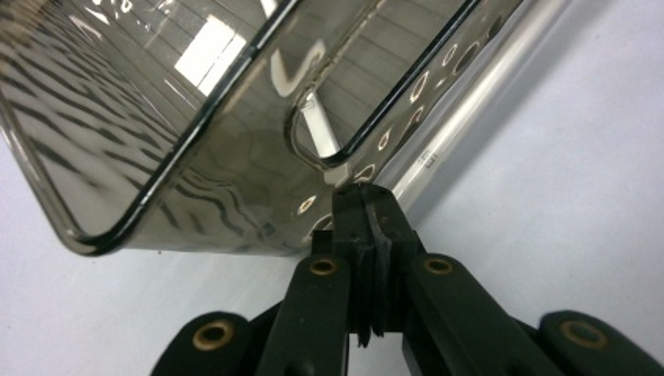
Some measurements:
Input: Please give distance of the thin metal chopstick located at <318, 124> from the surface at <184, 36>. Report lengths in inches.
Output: 3.9 in
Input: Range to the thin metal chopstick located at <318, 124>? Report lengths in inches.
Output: 5.0 in
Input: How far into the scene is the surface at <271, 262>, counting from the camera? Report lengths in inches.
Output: 5.1 in
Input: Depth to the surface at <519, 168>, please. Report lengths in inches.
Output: 4.2 in
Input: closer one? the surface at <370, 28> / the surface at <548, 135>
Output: the surface at <548, 135>
